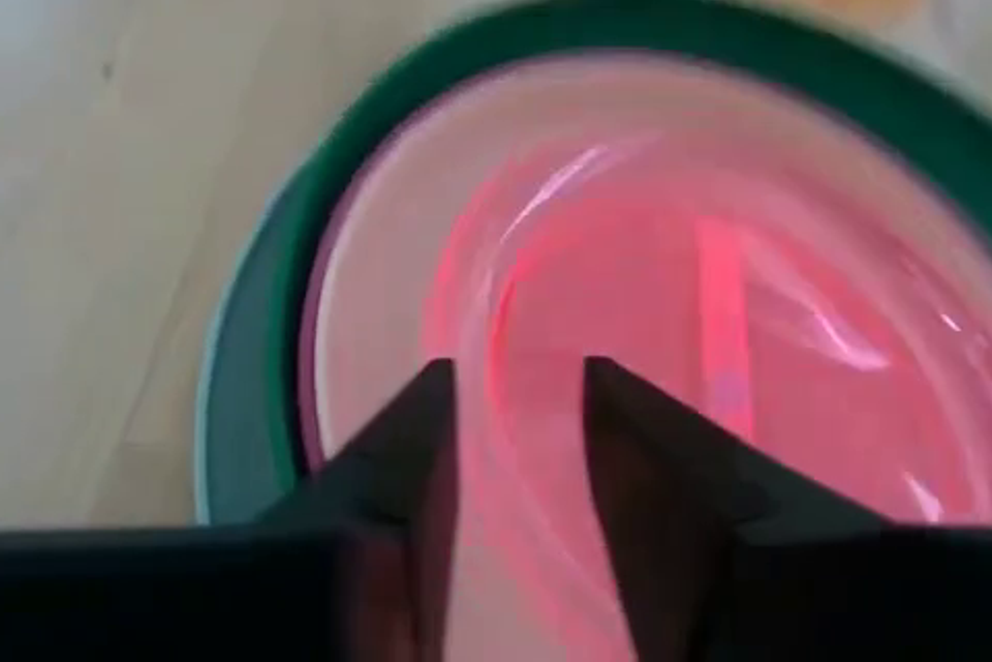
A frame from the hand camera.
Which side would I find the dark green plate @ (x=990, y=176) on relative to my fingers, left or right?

right

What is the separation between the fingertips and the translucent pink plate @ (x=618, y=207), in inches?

3.0 inches

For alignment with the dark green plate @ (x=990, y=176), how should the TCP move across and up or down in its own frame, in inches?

right by 5.3 inches / up by 0.8 inches

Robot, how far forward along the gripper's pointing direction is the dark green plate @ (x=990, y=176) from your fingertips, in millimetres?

83 millimetres

